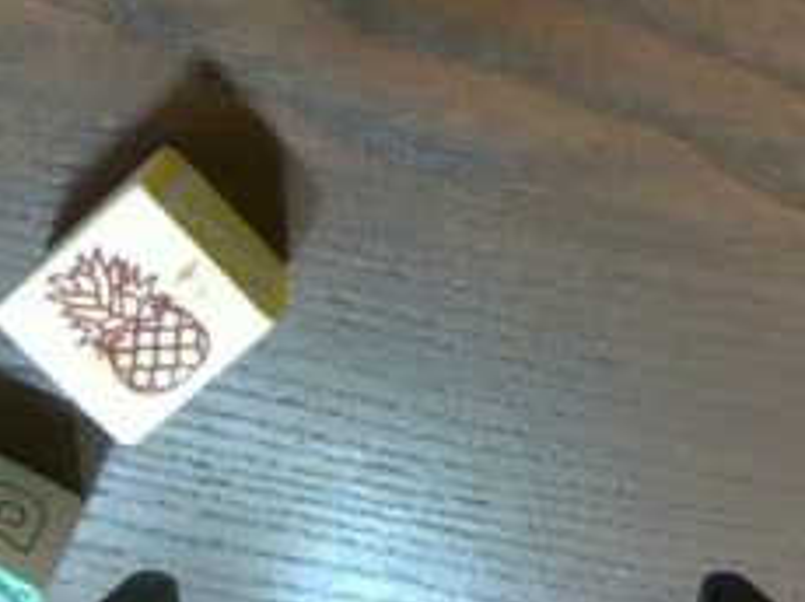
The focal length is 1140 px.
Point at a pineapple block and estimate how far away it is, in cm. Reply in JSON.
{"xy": [138, 306], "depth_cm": 16.4}
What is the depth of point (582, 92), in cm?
19.1
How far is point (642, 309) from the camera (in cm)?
20.2
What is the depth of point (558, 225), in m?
0.20
